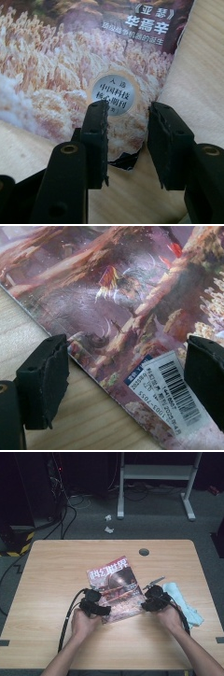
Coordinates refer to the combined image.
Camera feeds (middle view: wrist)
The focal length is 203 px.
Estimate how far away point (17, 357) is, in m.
0.11
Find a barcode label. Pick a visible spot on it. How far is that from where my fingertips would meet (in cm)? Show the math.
Where the fingertips would meet: pixel (124, 351), depth ≈ 11.4 cm
Barcode label: pixel (168, 389), depth ≈ 10.8 cm
Forward = object depth − fingertip depth = 10.8 − 11.4 = -0.6 cm
Right of the fingertips ≈ 2.3 cm
Down from the fingertips ≈ 2.0 cm
Total distance = √(forward² + right² + down²) = √((-0.6)² + 2.3² + 2.0²) = 3.1 cm
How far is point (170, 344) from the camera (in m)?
0.11
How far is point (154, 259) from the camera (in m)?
0.13
